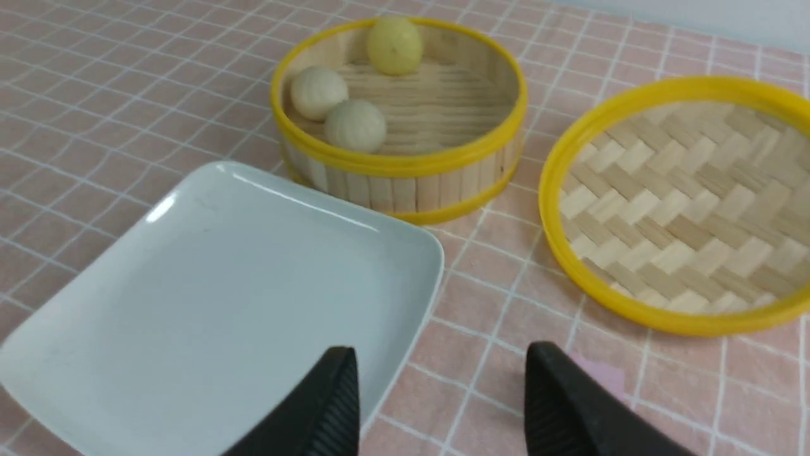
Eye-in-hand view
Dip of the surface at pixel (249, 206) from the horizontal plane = 13 deg
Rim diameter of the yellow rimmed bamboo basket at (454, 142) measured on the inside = 21.4 centimetres
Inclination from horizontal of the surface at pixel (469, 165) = 87 deg
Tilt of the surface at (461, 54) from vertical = 9 deg
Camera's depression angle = 46 deg
